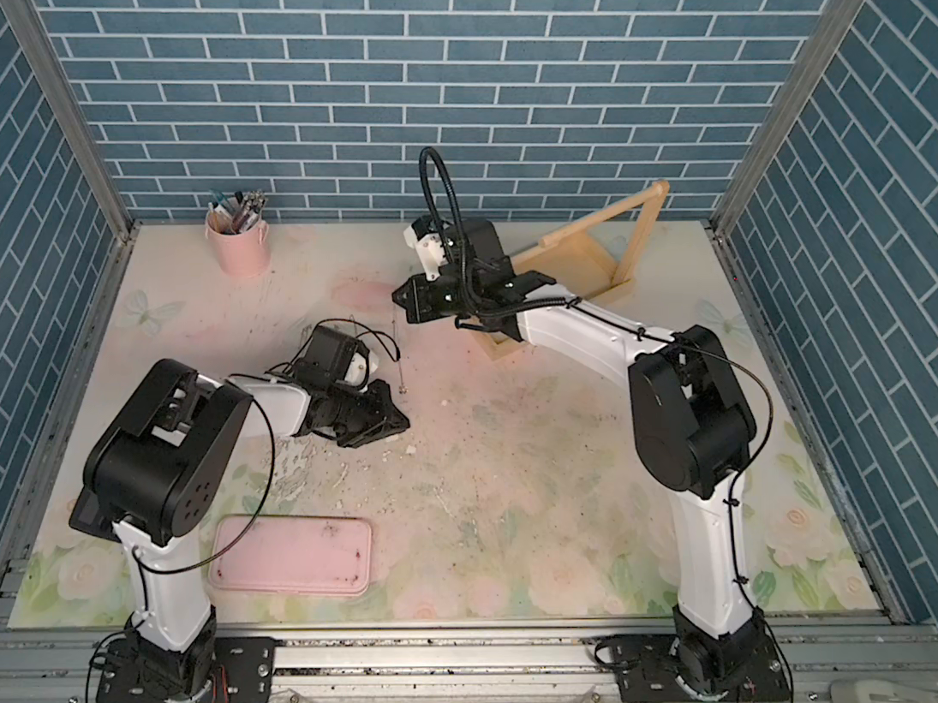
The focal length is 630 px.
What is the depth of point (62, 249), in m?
1.064
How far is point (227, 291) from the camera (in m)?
1.132
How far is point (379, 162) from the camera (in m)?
1.158
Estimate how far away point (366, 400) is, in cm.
87.6
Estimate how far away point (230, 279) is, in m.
1.140
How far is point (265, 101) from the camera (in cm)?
105.9
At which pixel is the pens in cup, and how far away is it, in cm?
(241, 211), 102.0 cm
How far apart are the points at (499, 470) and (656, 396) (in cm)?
42.4
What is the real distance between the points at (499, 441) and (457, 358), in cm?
15.8
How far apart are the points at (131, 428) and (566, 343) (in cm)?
43.0
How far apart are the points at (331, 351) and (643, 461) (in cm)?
38.7
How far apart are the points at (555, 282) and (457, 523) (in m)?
0.375
